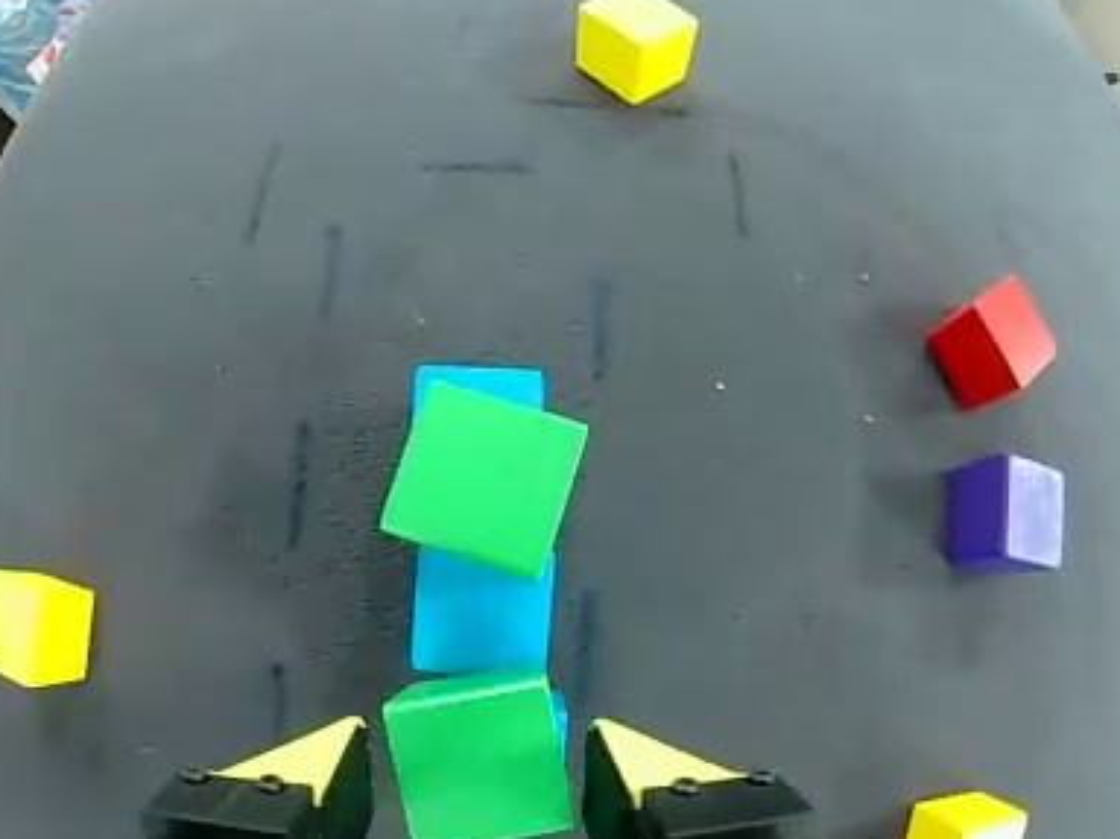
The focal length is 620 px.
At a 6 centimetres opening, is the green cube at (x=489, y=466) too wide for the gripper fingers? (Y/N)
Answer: N
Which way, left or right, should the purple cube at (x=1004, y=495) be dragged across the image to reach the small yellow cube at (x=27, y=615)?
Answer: left
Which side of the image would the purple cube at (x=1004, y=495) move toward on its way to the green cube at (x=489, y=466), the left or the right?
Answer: left
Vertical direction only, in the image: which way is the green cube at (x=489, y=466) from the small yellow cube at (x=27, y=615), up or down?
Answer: up
